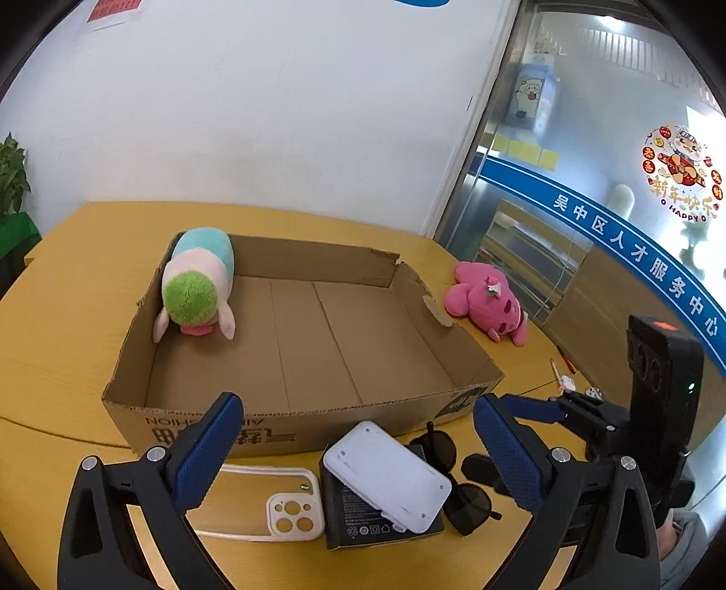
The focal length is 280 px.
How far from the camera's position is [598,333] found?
587mm

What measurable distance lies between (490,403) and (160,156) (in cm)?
97.1

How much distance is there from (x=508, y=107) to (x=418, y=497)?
1.299 metres

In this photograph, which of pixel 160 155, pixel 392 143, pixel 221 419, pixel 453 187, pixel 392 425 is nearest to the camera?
pixel 221 419

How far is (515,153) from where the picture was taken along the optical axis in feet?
2.674

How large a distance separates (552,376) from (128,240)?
1.048m

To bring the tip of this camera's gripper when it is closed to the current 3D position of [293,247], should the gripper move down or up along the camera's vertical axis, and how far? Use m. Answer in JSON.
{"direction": "up", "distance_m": 0.152}

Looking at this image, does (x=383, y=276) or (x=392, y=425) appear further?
(x=383, y=276)

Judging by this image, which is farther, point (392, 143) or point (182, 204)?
point (392, 143)

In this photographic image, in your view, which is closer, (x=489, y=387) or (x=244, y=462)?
(x=244, y=462)

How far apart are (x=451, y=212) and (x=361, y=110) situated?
1.865ft

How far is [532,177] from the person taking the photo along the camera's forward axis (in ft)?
2.510

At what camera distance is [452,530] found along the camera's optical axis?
220 millimetres

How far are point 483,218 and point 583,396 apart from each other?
99.2 centimetres

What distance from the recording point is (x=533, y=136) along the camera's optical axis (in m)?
0.727

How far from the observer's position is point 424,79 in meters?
0.709

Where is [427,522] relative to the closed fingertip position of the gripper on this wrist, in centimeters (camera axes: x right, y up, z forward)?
(5.4, -13.1, 3.9)

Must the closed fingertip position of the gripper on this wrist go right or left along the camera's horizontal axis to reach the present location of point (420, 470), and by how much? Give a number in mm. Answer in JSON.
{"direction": "right", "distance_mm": 53}

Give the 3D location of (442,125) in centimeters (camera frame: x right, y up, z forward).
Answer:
(31.5, 70.7, 85.1)

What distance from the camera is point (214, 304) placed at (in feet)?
0.942

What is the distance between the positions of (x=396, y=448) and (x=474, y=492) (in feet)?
0.398

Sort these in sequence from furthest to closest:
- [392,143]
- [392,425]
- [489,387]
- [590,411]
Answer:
[392,143] → [489,387] → [392,425] → [590,411]

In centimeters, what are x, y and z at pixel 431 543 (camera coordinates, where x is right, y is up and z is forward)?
(7.4, -23.6, 20.4)

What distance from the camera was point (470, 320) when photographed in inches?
24.71

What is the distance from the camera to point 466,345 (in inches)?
15.91

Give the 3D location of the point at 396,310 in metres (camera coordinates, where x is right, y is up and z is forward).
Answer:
(0.072, 0.004, 0.544)

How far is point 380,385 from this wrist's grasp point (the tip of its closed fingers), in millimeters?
249
